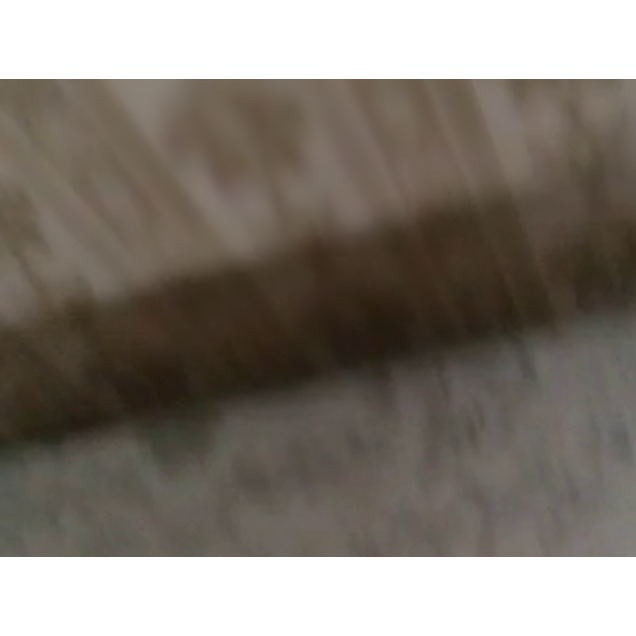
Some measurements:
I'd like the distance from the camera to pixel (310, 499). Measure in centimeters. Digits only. 50.0
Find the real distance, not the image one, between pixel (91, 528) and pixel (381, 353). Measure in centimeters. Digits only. 19.5
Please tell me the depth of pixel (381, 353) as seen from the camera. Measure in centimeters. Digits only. 55.0
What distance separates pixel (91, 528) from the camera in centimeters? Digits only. 55.1
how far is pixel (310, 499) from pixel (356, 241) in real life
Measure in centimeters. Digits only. 13.6
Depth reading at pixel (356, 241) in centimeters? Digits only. 48.3
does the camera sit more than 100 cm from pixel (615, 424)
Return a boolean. false
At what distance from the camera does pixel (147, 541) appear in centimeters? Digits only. 52.9
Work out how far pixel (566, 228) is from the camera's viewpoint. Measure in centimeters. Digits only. 46.9
